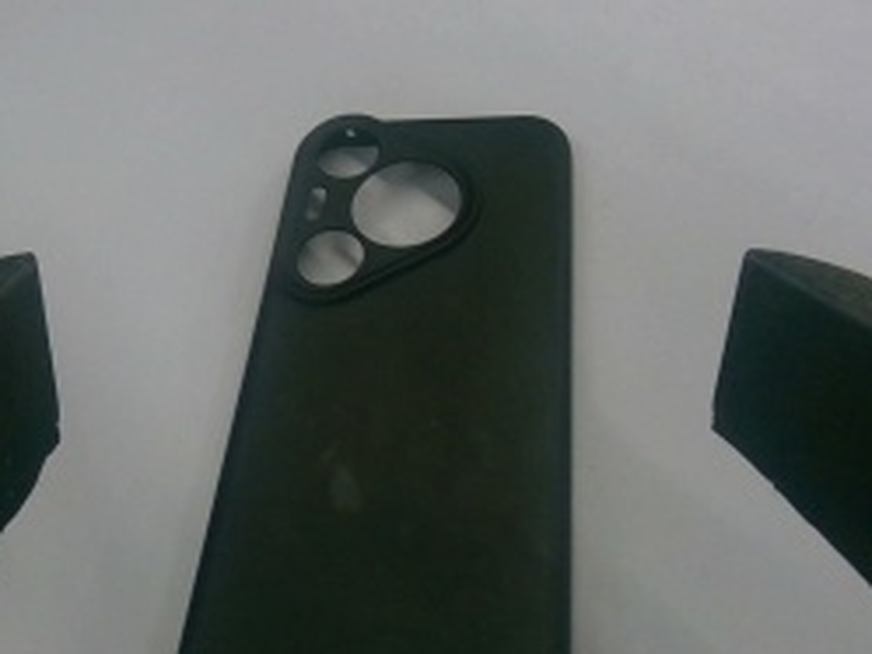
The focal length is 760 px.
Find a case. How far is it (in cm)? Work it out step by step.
Position in the image: (397, 445)
Endpoints: (236, 419), (569, 419)
Size in pixels = 569 - 236 = 333 px
True size ≈ 7.5 cm
Depth = focal length * true size / size in pixels = 760 * 7.5 / 333 = 17.1 cm
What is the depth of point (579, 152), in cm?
21.4
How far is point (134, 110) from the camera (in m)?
0.263
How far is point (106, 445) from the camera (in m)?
0.195
